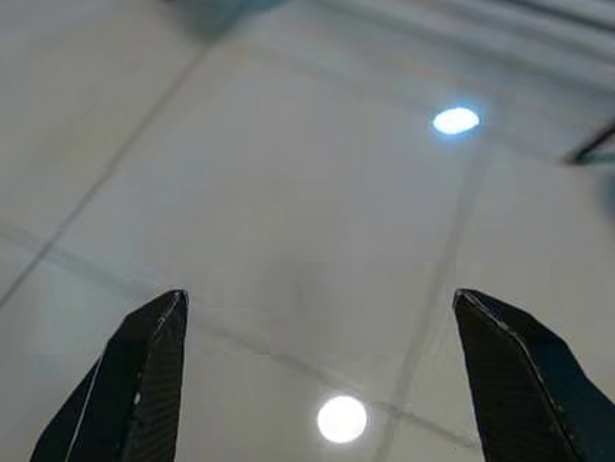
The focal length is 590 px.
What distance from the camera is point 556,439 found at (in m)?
0.075

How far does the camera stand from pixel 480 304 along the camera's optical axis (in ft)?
0.336

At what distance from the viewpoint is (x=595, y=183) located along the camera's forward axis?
99.9 cm

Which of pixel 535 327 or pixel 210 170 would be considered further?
pixel 210 170

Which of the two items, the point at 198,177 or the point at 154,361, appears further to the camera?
the point at 198,177

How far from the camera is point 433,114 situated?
1044mm

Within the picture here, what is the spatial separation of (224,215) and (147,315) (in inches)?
31.04

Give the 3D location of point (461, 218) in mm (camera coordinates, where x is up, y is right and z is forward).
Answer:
(19, 237, 921)

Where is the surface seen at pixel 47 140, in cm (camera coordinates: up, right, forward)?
(14.7, -42.1, 91.7)

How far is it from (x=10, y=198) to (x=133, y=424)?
2.933 feet

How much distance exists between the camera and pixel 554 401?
0.078m

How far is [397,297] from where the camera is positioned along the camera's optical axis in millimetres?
838

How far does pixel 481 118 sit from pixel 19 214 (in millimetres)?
784

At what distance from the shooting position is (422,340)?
2.652 ft

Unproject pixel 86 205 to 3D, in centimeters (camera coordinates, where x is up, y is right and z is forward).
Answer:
(3.9, -33.4, 86.2)

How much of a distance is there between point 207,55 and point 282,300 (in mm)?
509

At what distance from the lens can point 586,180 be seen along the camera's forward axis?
0.998 metres

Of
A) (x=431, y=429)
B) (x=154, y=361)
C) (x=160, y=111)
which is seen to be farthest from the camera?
(x=160, y=111)

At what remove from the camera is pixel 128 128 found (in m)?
0.948

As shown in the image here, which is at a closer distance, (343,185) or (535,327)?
(535,327)

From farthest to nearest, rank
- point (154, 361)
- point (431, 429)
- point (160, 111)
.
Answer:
point (160, 111)
point (431, 429)
point (154, 361)

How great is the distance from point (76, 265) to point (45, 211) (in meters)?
0.107

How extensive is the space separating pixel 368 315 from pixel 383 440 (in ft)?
0.549
